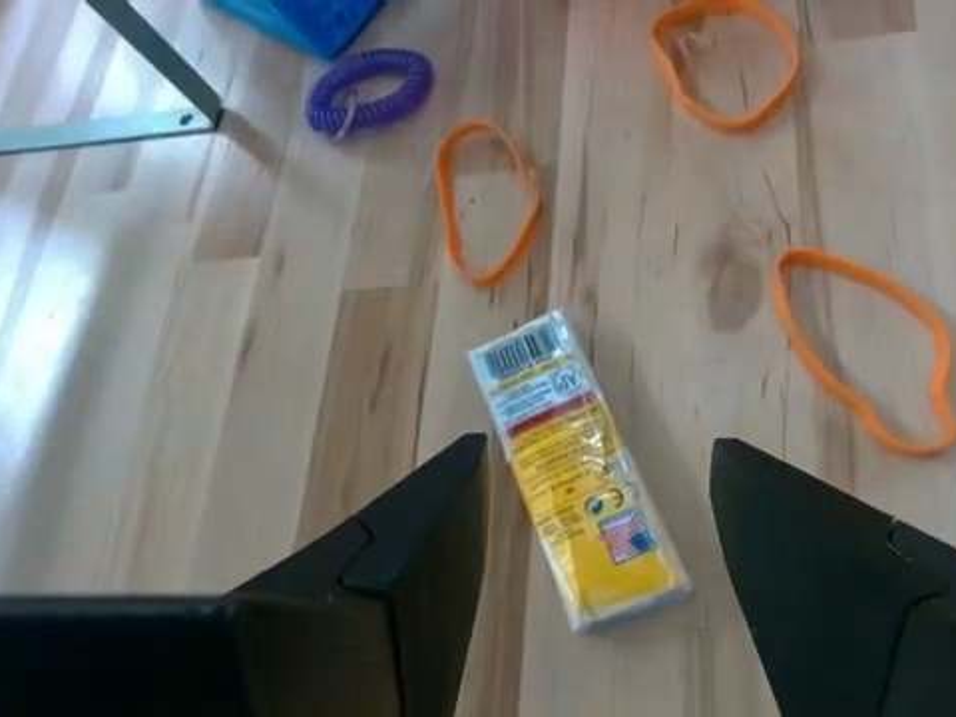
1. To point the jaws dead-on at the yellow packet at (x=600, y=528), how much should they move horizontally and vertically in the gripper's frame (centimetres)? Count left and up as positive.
(-0.8, -5.5)
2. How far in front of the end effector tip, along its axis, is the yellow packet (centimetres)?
6.6
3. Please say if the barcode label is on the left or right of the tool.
left
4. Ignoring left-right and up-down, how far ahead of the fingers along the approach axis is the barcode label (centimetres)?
10.7
